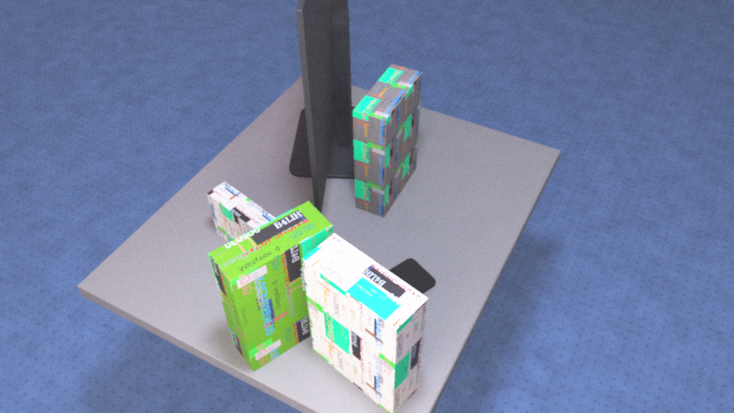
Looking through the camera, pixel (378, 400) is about thirty-four inches away.
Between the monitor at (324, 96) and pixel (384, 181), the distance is seven inches.
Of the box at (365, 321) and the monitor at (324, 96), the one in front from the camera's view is the box.
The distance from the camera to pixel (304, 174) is forty-eight inches.
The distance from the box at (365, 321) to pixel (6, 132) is eighty-one inches.
